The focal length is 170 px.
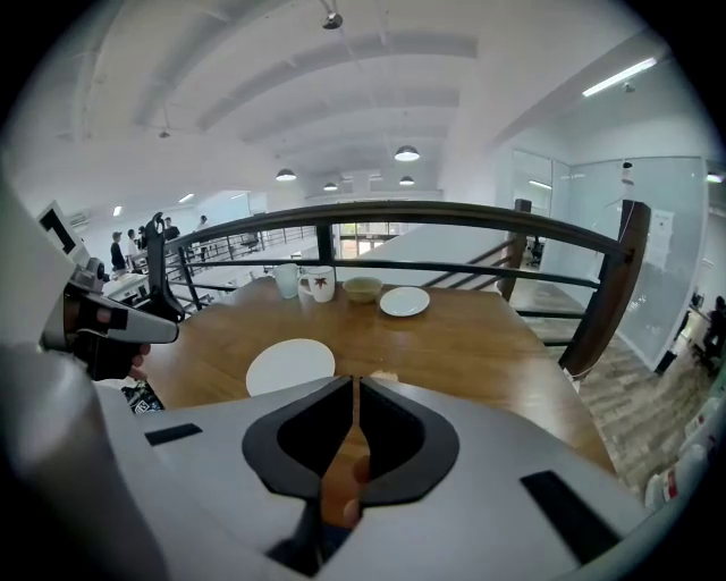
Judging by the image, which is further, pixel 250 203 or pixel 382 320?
pixel 250 203

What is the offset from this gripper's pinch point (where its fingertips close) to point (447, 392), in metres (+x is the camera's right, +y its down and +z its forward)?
(0.137, 0.098, 0.116)

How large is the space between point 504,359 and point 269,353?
17.80 inches

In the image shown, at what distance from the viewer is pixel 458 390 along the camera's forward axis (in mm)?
222

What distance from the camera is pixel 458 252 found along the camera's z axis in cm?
181.1

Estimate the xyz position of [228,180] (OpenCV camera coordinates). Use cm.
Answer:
(-290.8, -243.7, 282.2)

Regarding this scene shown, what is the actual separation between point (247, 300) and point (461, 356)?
63.3cm

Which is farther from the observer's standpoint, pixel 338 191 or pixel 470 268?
pixel 338 191

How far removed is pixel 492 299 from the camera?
47.2 cm

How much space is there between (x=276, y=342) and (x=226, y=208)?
186.34 inches

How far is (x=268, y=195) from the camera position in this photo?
12.131ft

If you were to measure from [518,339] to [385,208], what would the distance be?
0.540m

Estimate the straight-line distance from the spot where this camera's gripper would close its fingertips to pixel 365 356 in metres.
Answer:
0.208

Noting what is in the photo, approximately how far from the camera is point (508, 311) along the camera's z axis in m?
0.402

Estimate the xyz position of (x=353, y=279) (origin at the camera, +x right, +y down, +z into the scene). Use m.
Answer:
(-0.024, -0.038, 0.525)

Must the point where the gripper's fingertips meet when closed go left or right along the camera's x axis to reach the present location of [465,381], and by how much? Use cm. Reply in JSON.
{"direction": "right", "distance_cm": 17.5}

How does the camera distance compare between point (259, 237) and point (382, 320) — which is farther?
point (259, 237)

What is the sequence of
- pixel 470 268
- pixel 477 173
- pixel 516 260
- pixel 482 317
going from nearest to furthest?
pixel 482 317 < pixel 470 268 < pixel 516 260 < pixel 477 173

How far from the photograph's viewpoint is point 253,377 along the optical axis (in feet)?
0.798

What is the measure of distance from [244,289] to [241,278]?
3.260 m

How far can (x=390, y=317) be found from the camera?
0.417 m

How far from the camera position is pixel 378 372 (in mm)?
268

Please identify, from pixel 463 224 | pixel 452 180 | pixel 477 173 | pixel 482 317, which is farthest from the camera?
pixel 452 180

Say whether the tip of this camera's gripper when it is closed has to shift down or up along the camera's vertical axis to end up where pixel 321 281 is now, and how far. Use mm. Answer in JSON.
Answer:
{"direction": "up", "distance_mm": 80}

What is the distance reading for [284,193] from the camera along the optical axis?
13.161 feet

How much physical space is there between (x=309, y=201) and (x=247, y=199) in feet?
5.809

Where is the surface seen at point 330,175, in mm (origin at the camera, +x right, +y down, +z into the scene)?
(-890, -3398, 4407)
